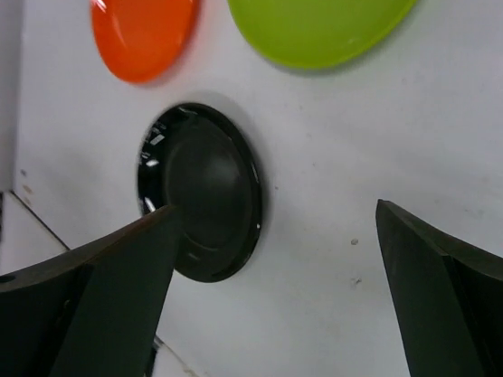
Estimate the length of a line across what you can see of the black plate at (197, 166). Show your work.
Actual size ~ 14.2 cm
Edge pixels: (159, 118), (245, 263)
Apparent size = sqrt((245 - 159)**2 + (263 - 118)**2) = 169 px
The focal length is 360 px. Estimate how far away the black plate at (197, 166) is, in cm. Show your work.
Depth = focal length * actual size / apparent size = 360 * 14.2 / 169 = 30.2 cm
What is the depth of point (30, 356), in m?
0.065
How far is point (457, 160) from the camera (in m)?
0.195
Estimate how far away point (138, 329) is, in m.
0.107
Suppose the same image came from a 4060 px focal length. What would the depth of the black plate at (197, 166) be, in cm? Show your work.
Depth = focal length * actual size / apparent size = 4060 * 14.2 / 169 = 341.1 cm
